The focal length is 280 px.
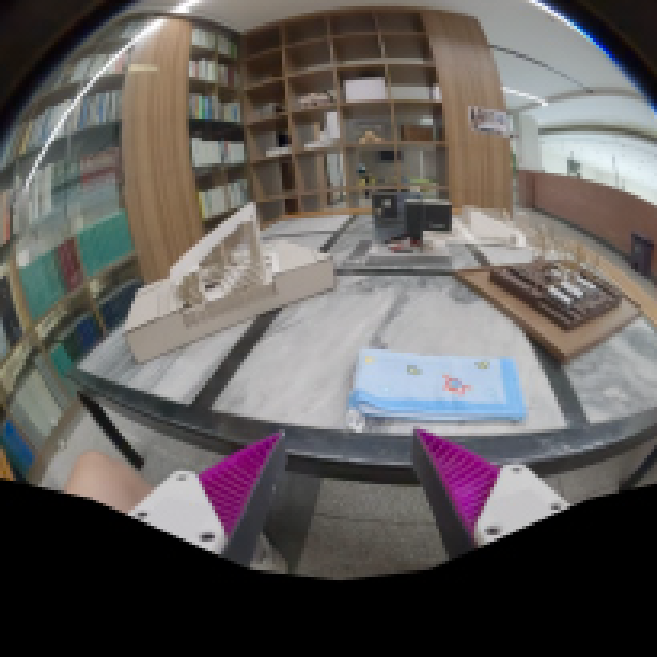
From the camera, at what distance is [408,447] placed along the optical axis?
0.311 meters

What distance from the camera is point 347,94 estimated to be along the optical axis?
7.284 ft

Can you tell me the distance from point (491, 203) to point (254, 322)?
284.3cm

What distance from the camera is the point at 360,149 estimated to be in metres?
2.665

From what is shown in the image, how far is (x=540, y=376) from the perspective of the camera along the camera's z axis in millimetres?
360

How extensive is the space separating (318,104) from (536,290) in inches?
117.91

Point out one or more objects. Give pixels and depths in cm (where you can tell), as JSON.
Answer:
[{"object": "light blue towel", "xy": [440, 386], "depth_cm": 37.1}, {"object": "grey marbled table", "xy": [286, 360], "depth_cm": 49.5}, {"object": "monitor", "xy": [405, 219]}]

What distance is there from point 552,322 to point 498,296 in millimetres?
162

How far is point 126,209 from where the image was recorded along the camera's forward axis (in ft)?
4.441

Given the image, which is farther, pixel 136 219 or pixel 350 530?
pixel 136 219

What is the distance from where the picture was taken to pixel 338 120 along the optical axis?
2316 millimetres

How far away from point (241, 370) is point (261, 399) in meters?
0.093

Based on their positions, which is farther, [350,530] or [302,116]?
[302,116]

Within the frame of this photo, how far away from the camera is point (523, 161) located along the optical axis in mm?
4709

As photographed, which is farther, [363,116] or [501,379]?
[363,116]

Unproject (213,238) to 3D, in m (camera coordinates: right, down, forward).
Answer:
(-0.273, -0.210, 0.598)

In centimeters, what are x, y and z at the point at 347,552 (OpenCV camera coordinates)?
(4.0, 56.0, 52.7)

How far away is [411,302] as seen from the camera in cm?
62.9
